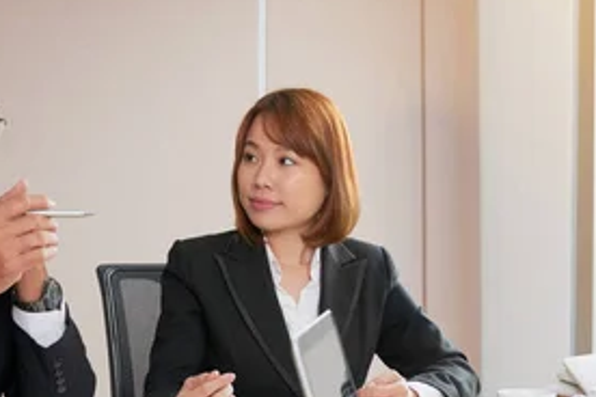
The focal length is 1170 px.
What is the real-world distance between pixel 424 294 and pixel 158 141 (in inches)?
54.3

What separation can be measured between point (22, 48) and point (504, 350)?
2.38 metres

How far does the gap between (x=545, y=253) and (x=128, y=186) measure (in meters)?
1.78

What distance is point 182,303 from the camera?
2.41m

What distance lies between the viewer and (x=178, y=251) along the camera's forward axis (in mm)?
2460

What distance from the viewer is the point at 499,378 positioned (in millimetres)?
4968

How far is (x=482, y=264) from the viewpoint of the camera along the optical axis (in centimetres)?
505

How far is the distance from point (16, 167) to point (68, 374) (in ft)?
6.20

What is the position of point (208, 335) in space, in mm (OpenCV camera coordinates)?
(-187, 286, 2440)

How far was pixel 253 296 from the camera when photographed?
2440mm

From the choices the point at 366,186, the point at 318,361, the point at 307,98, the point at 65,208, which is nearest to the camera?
the point at 318,361

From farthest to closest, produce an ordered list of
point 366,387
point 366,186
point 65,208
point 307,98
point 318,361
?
point 366,186
point 65,208
point 307,98
point 366,387
point 318,361

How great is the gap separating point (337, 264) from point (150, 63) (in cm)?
183

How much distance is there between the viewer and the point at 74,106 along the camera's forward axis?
13.1 ft

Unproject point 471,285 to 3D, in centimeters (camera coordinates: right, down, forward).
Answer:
(75, 38, 503)

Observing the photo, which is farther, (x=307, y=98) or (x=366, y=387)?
(x=307, y=98)

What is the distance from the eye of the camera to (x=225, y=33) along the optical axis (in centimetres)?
436

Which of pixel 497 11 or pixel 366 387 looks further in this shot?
pixel 497 11

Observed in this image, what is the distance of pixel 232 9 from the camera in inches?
173

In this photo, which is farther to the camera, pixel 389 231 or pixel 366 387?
pixel 389 231

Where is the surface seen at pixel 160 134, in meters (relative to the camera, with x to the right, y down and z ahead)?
(-0.49, -0.23, 4.19)

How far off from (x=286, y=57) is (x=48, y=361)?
8.53 feet

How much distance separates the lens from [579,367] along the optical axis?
7.33 feet
